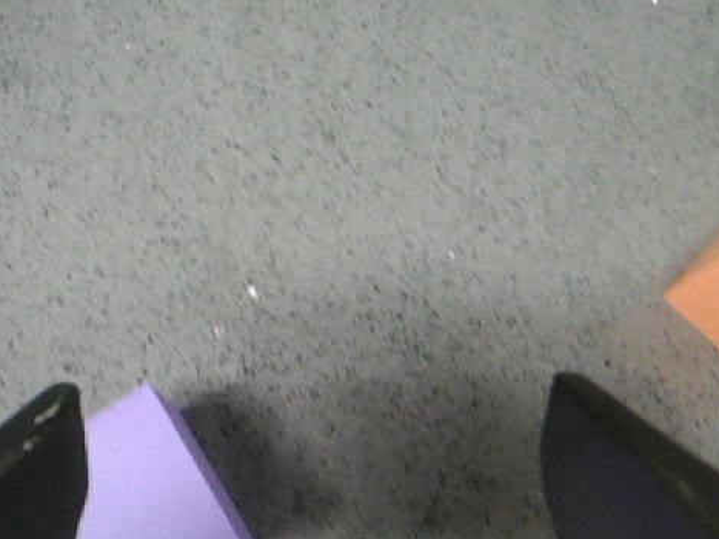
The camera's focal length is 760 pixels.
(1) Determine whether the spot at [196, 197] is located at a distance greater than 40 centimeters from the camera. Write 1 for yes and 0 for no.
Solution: 0
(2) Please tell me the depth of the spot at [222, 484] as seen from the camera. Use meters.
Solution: Approximately 0.283 meters.
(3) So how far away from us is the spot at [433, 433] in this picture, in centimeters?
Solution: Approximately 29.5 centimeters.
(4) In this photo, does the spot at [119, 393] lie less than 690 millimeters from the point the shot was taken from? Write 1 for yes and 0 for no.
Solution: 1
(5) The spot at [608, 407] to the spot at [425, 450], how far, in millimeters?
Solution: Approximately 203 millimeters.
